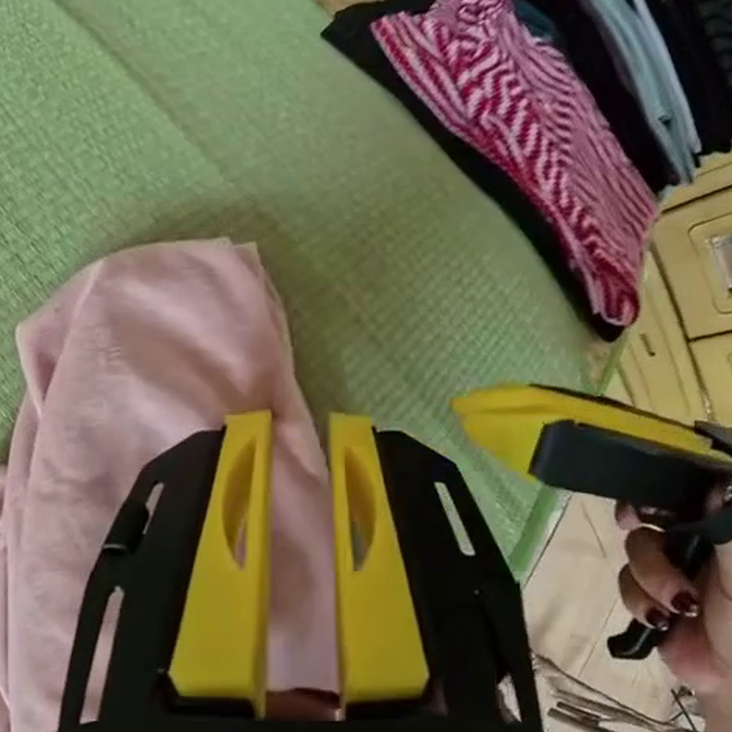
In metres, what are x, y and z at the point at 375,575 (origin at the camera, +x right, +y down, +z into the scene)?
(0.002, 0.038, 0.074)

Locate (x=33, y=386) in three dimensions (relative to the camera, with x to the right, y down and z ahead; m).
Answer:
(-0.125, 0.004, 0.136)

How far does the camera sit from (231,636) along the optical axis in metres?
0.06

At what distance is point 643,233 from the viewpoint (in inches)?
16.32

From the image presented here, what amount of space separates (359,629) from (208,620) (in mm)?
26

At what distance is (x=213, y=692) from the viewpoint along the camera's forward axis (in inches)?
2.03

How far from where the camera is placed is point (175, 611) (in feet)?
0.20

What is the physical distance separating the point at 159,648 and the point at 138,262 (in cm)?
14.8

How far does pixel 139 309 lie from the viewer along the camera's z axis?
0.519 ft

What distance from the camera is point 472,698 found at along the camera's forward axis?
55mm

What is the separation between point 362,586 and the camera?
7.2 cm

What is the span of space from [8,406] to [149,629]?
0.436ft

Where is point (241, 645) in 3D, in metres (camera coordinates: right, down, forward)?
(-0.019, 0.044, 0.059)

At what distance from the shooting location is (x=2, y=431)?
131mm

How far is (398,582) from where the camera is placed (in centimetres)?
7.3
